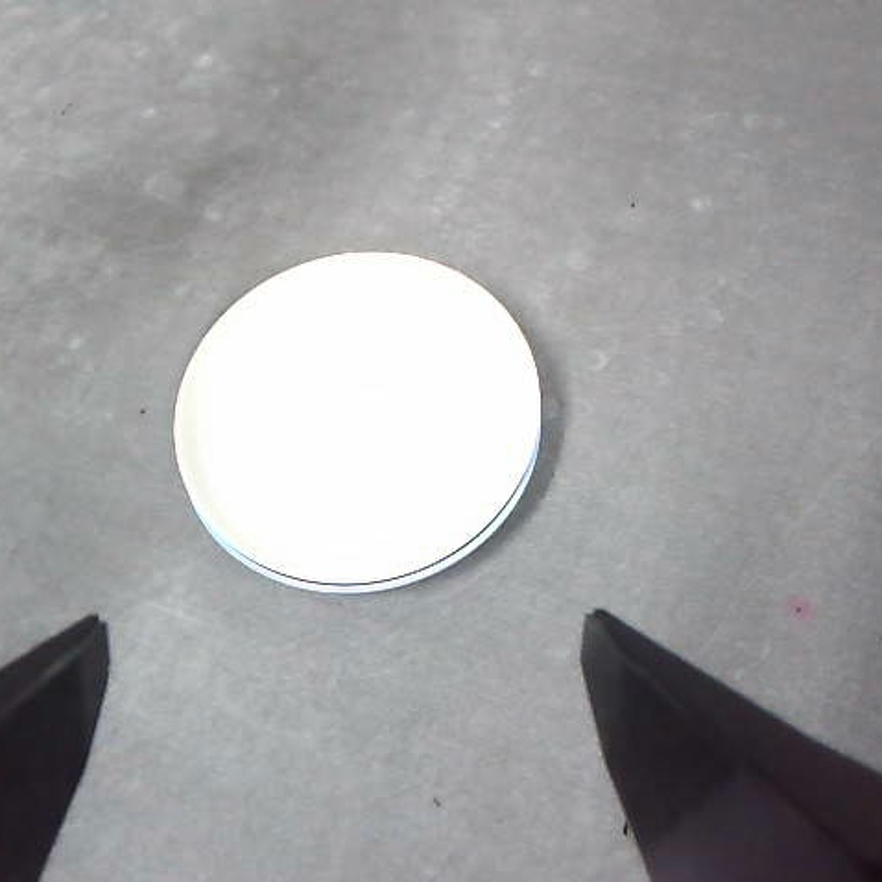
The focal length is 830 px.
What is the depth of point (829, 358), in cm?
45.8
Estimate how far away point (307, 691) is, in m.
0.411
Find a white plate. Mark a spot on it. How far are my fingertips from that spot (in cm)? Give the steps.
Where the fingertips would meet: at (351, 640), depth ≈ 12.3 cm
White plate: at (357, 410), depth ≈ 48.2 cm
Forward = object depth - fingertip depth = 48.2 - 12.3 = 35.9 cm
Right of the fingertips ≈ 0.6 cm
Down from the fingertips ≈ -4.7 cm
Straight-line distance = sqrt(forward^2 + right^2 + down^2) = sqrt(35.9^2 + 0.6^2 + (-4.7)^2) = 36.2 cm
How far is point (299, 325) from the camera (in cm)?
51.0
